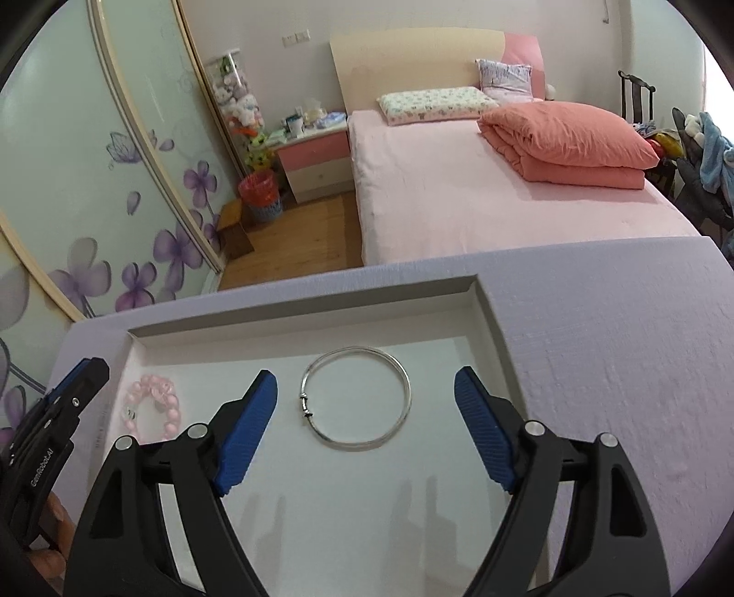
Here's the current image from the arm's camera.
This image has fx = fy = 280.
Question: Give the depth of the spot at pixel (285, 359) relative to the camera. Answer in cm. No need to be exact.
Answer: 20 centimeters

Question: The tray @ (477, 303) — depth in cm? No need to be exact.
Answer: 18 centimeters

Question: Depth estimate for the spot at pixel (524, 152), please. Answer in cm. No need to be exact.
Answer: 80 centimeters

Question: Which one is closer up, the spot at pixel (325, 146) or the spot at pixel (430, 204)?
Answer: The spot at pixel (430, 204)

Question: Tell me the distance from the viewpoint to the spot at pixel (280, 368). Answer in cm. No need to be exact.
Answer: 20 centimeters

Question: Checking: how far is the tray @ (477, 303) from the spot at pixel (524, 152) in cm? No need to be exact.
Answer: 95 centimeters

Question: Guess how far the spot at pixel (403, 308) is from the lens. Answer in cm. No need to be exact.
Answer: 20 centimeters

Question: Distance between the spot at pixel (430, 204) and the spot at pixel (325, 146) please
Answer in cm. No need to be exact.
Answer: 104 centimeters

